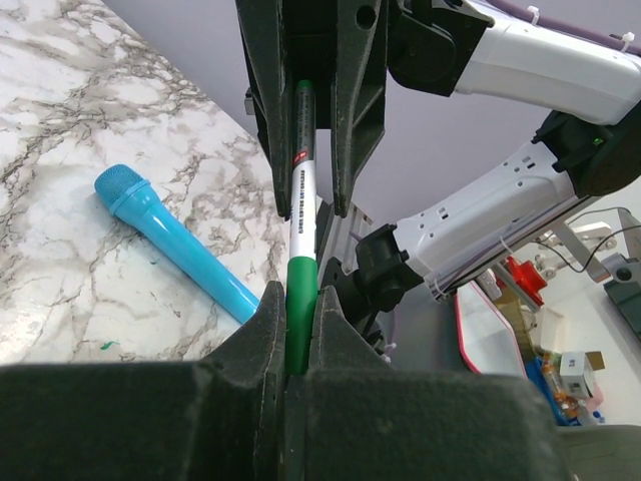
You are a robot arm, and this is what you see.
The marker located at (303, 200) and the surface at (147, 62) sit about 61 cm from each other.
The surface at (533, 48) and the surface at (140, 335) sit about 40 cm from each other.
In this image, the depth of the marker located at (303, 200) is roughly 15 cm.
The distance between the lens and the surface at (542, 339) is 249 cm.
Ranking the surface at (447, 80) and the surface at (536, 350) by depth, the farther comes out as the surface at (536, 350).
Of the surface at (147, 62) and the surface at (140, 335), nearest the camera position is the surface at (140, 335).
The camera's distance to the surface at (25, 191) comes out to 36 cm.
